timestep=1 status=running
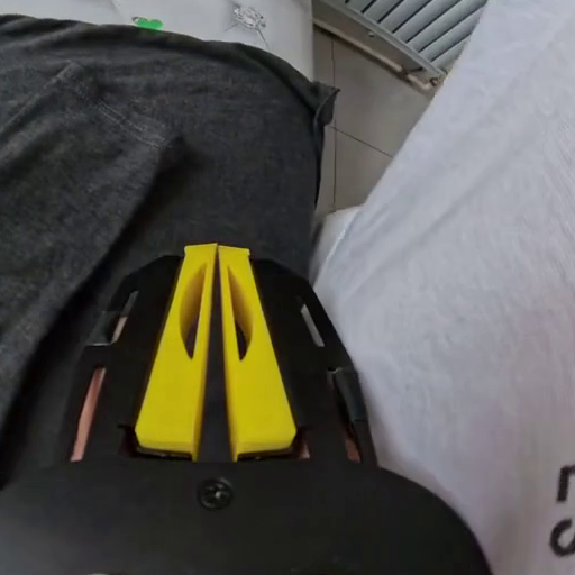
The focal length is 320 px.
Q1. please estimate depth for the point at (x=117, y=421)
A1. 6.0 centimetres

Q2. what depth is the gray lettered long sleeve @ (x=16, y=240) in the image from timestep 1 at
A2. 13.0 centimetres

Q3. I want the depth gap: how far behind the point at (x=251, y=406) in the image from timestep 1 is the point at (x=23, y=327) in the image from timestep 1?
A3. 5.8 centimetres

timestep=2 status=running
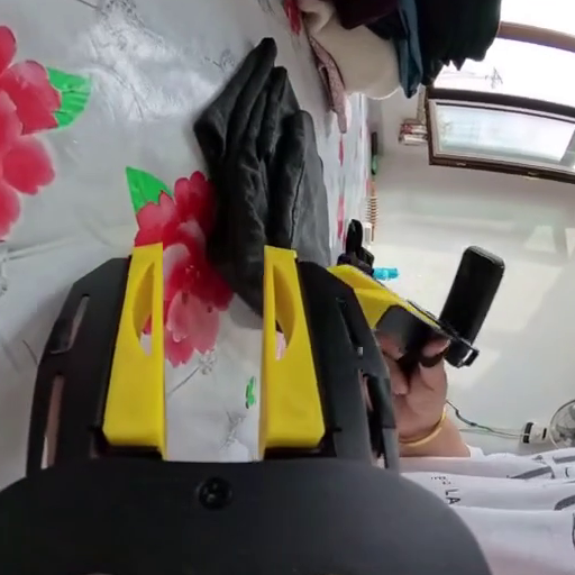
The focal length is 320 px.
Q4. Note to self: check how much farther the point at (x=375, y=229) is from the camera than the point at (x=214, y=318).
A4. 202.6 centimetres

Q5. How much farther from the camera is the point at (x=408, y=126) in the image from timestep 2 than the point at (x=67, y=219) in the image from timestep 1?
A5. 189.6 centimetres

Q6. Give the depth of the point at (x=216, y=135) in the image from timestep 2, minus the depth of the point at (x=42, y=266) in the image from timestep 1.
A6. 7.2 centimetres

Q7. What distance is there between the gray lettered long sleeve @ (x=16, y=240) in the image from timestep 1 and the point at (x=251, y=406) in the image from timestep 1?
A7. 16.0 centimetres

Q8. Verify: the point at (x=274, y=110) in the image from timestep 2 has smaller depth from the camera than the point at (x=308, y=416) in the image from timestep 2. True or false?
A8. false

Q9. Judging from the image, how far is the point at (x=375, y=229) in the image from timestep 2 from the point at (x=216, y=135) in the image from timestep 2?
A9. 220.0 centimetres

